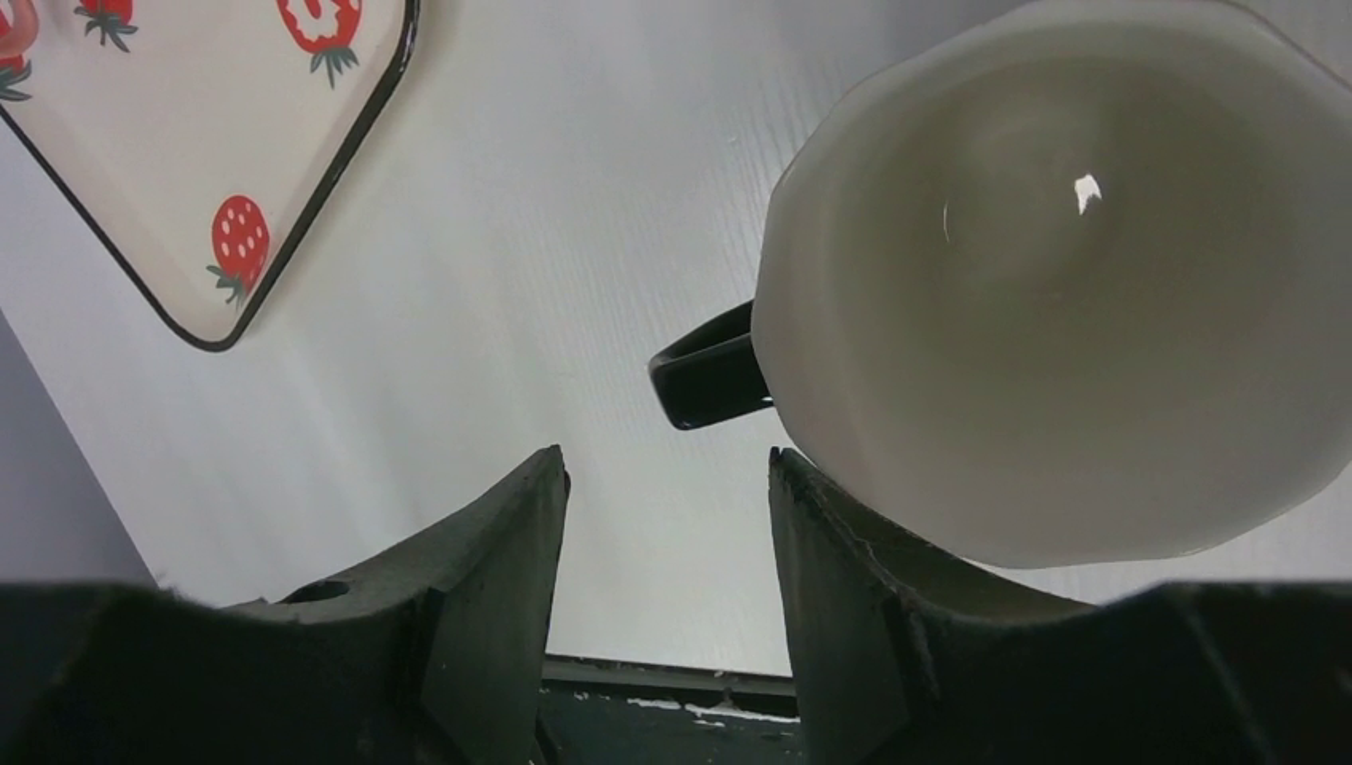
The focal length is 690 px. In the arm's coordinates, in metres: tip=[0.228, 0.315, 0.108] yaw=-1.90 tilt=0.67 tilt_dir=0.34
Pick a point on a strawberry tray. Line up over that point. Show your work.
Strawberry tray: at (190, 107)
Spot straight below the gripper: (797, 335)
Gap right in the image ≈ -0.290 m
Gap up in the image ≈ 0.072 m
Image right, in the arm's axes = (cos(yaw), sin(yaw)) = (cos(-1.90), sin(-1.90)) = (-0.323, -0.946)
Image up, in the arm's axes = (-sin(yaw), cos(yaw)) = (0.946, -0.323)
Move = gap right × image right + gap up × image up = -0.290 × (-0.323, -0.946) + 0.072 × (0.946, -0.323) = (0.162, 0.251) m
Target = tip + move = (0.228, 0.315) + (0.162, 0.251) = (0.390, 0.566) m
Length of the move = √(0.162² + 0.251²) = 0.299 m
Lined up to begin with (within 0.02 m)? 0.299 ≥ 0.02, so no
